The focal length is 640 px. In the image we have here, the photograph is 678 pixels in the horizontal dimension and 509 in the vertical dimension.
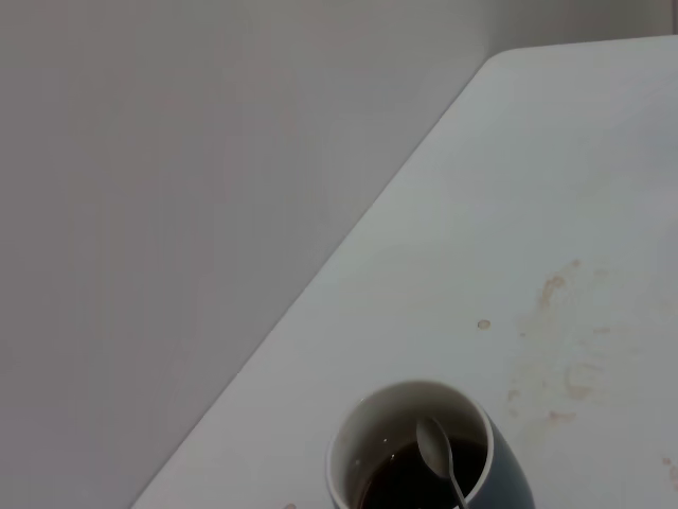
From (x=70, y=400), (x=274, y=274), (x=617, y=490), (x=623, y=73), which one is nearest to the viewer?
(x=617, y=490)

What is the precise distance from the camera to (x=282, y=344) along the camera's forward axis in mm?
518

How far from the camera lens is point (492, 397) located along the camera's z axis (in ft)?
1.326

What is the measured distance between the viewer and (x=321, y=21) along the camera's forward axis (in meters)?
0.514

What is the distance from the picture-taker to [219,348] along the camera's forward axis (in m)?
0.491

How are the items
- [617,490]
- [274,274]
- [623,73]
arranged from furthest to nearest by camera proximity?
[623,73], [274,274], [617,490]

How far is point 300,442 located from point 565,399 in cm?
17.3

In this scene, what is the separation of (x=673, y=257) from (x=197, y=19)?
1.152 feet

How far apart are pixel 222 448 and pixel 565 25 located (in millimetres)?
681

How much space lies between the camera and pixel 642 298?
418mm

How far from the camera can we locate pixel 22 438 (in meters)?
0.381

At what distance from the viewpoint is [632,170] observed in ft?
1.685

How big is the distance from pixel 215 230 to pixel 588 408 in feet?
0.891

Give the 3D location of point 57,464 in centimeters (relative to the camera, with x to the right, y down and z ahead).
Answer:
(-16.9, 12.8, 40.2)

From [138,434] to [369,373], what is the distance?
164mm

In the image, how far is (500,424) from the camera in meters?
0.388

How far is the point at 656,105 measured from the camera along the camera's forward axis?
568 mm

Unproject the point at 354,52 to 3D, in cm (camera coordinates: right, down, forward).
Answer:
(1.9, -17.5, 55.2)

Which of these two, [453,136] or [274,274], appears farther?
[453,136]

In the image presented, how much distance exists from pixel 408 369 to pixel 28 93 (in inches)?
11.37

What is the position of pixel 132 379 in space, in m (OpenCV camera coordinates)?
(-0.133, 0.082, 0.435)

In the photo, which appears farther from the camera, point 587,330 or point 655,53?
point 655,53

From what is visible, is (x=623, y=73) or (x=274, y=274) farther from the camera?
(x=623, y=73)
